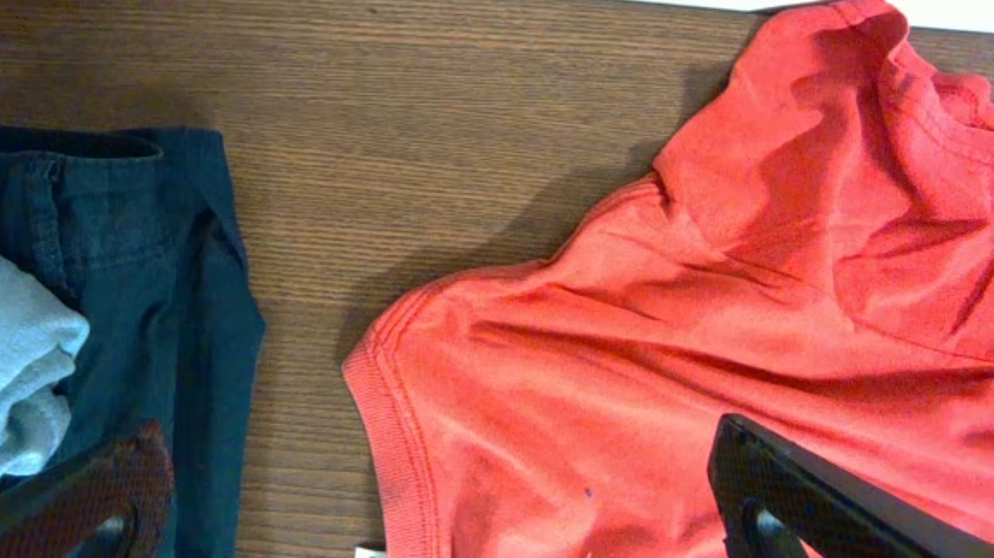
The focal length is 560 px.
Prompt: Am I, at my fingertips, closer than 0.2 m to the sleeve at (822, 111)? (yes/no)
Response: No.

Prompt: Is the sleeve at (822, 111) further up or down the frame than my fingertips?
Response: Up.

